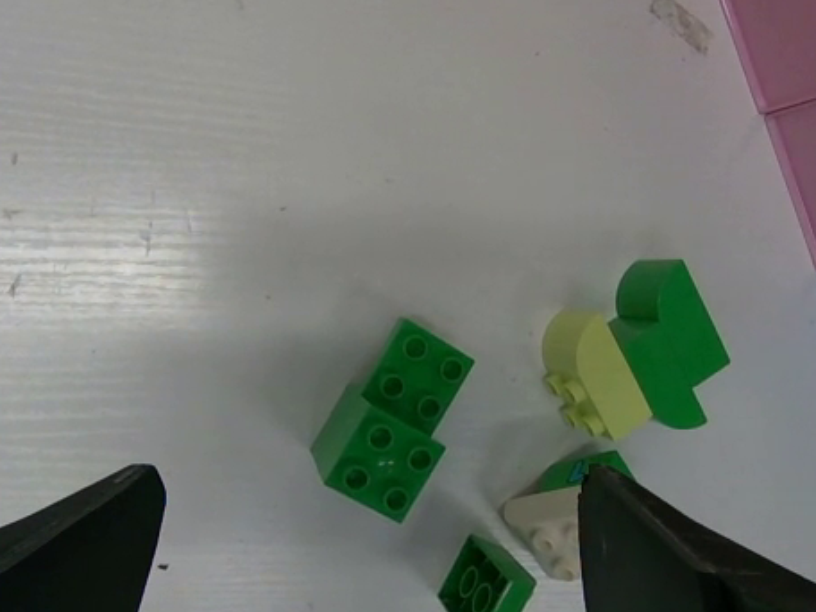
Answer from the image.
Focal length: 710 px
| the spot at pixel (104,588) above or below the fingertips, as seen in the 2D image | Below |
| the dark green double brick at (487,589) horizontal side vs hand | Right |
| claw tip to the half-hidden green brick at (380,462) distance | 8.7 centimetres |
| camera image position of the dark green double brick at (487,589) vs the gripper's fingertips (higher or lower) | Lower |
